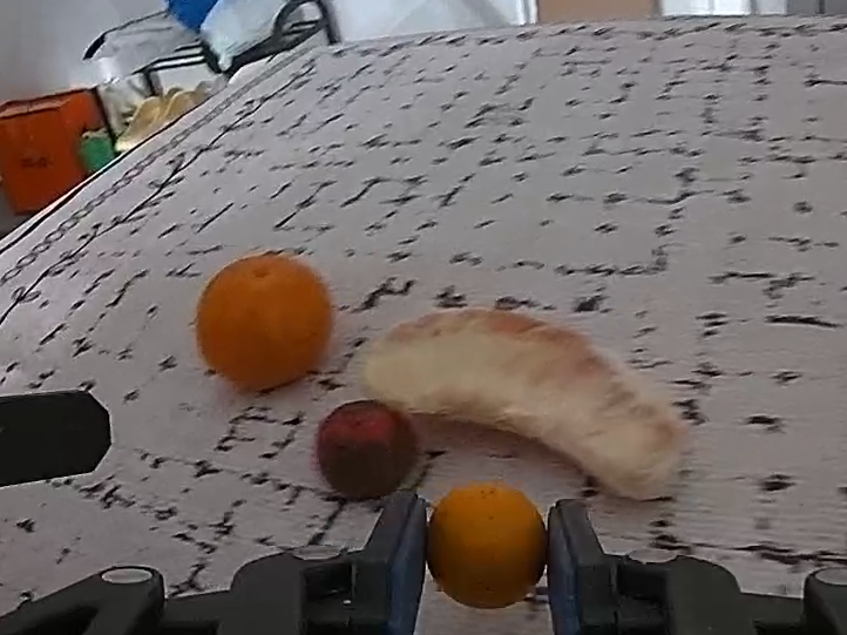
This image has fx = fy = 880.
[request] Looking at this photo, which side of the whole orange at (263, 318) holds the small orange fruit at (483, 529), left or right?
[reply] Right.
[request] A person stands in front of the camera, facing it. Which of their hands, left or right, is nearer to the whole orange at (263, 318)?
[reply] Right.
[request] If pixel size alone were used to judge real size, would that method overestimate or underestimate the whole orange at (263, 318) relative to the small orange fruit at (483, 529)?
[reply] Underestimate.
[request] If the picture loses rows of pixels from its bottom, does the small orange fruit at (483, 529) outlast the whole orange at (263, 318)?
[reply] No.
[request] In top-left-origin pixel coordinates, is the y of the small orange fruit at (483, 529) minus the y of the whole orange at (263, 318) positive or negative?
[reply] Positive.
